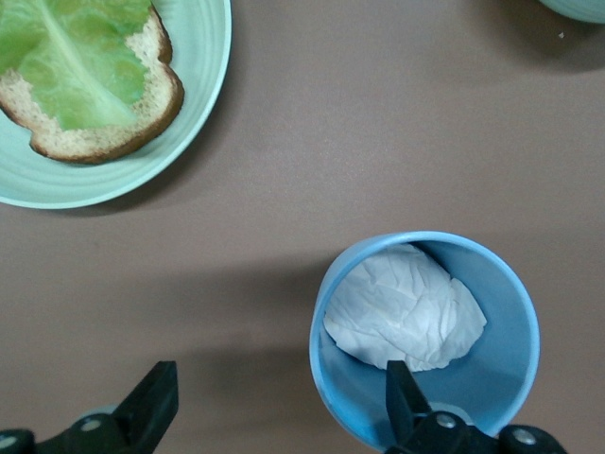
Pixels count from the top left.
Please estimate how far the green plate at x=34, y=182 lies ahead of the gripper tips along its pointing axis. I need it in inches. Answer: 2.2 in.
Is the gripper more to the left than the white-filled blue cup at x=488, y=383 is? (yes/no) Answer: Yes.
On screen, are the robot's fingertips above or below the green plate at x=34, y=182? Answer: Below.
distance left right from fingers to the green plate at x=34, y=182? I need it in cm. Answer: Left 14.8 cm.
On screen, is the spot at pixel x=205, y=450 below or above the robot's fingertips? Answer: Below.
